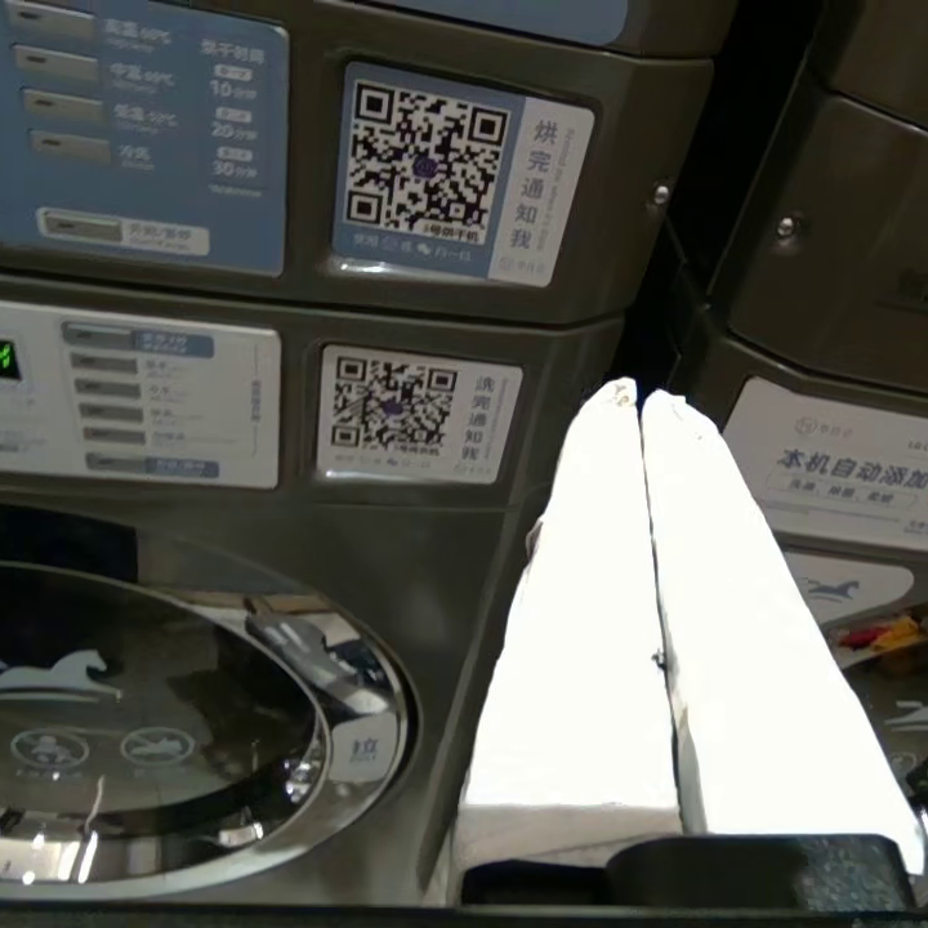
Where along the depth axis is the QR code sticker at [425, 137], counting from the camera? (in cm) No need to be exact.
Estimated at 34 centimetres.

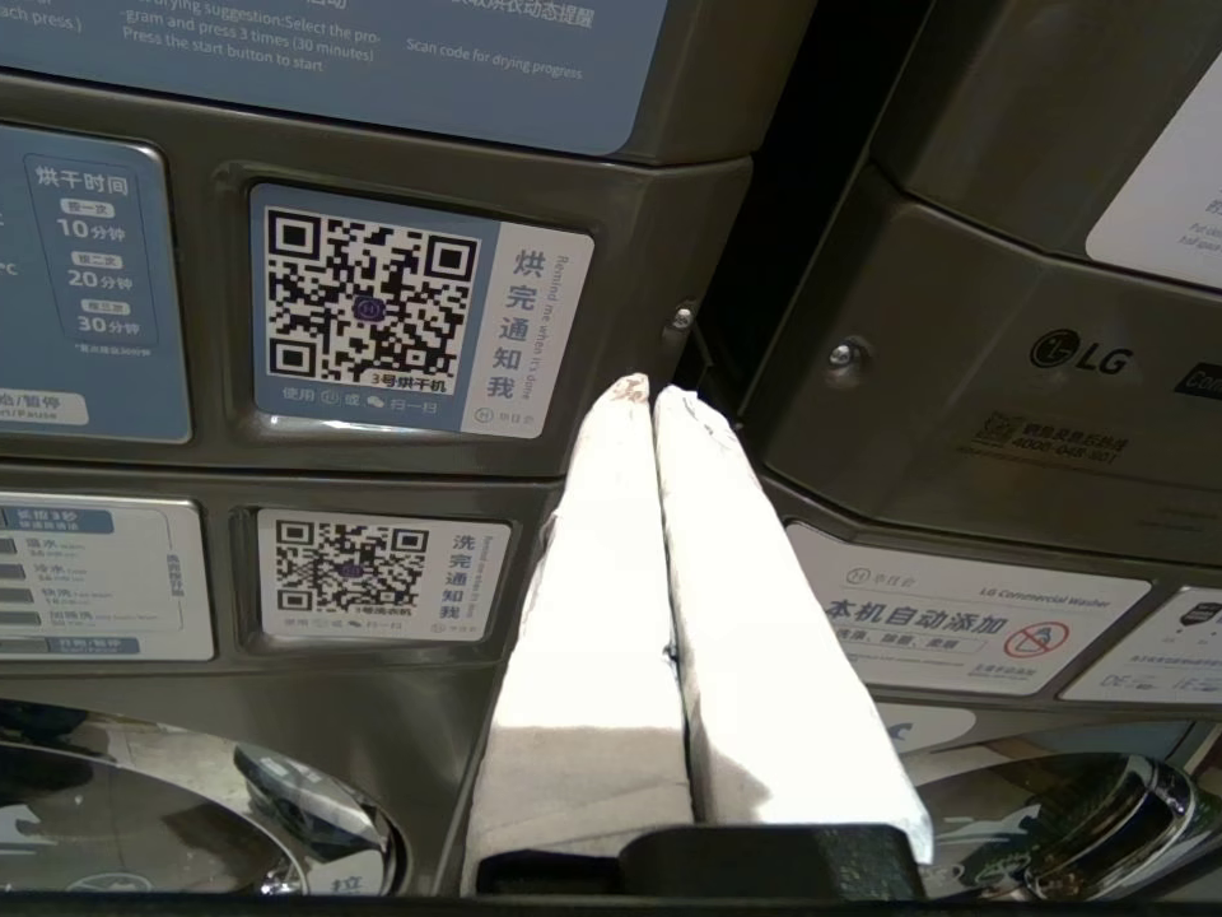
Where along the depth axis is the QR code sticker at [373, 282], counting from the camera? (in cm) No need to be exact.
Estimated at 25 centimetres.

